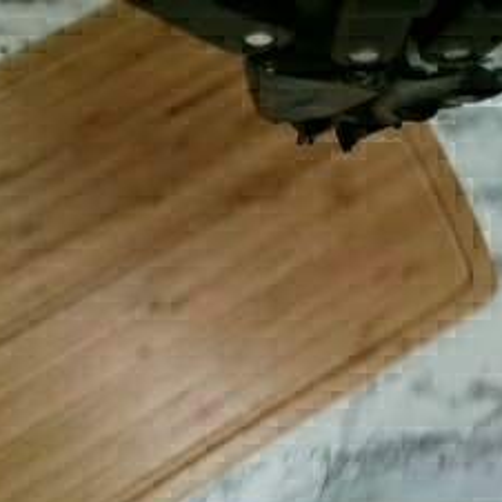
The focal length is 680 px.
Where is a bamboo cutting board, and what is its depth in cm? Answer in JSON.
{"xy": [92, 280], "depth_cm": 43.2}
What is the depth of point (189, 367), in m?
0.43
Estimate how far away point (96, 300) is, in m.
0.43
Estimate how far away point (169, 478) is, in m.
0.42
